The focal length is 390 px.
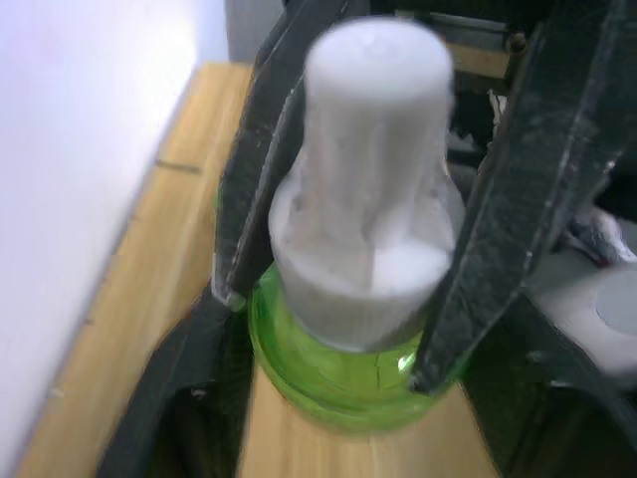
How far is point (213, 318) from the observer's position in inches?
2.60

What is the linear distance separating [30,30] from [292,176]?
0.255 metres

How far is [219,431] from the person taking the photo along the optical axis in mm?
64

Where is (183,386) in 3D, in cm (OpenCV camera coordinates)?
(-2.0, 2.3, 5.8)

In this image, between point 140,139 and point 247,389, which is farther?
point 140,139

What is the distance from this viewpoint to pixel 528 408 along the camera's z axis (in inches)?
2.38

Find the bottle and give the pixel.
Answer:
(364, 250)

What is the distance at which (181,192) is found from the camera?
37.2cm

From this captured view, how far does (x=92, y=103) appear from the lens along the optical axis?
28.9 cm

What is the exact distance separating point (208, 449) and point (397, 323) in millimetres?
38

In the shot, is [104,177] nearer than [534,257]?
No

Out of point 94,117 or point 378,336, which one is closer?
point 378,336

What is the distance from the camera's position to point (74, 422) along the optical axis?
0.772ft

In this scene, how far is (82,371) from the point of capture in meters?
0.257

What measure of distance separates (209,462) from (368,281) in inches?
1.64

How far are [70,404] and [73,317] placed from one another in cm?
6.1

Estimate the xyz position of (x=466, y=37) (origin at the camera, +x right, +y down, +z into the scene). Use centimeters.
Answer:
(3.4, -4.5, 8.8)

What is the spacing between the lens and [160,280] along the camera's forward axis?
0.299m
